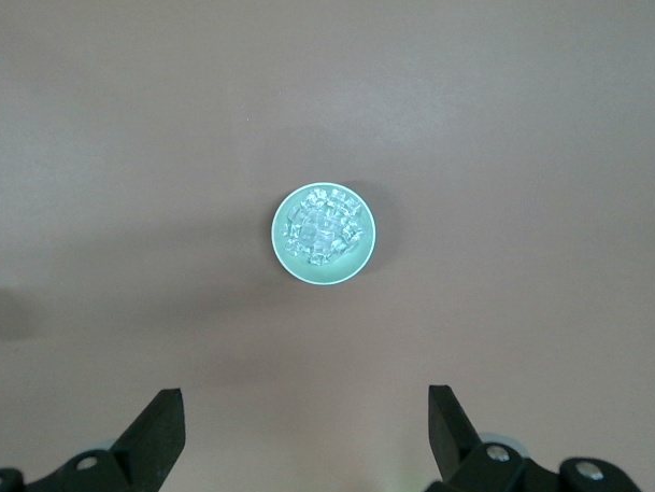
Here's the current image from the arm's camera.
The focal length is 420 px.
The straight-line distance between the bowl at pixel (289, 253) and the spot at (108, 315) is 30 centimetres.
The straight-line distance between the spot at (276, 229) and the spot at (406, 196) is 19 centimetres.
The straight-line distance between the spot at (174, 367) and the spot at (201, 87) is 41 centimetres.
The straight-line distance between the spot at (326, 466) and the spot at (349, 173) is 47 centimetres.
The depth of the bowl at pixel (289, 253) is 57 centimetres.
